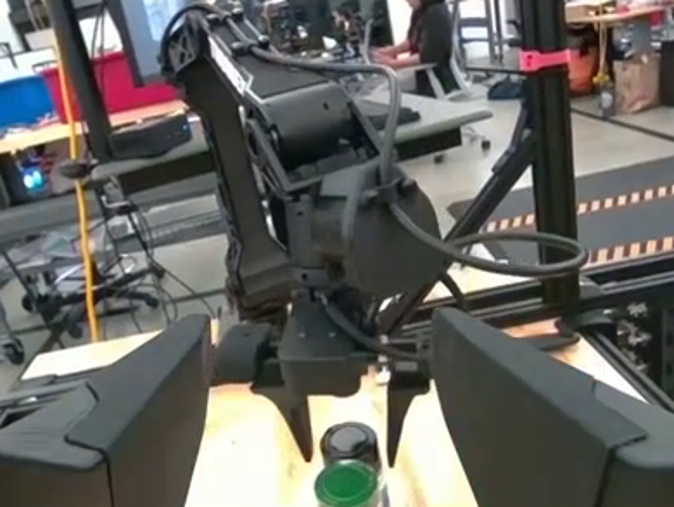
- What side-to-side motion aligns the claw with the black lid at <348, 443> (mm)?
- With respect to the gripper tips, the lateral displacement of the black lid at <348, 443> is 42 mm right.
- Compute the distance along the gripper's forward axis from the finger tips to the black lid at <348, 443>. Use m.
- The fingertips would come level with the black lid at <348, 443> after a forward move of 0.242 m.
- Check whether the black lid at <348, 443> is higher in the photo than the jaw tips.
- No.
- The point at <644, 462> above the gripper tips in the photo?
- No.
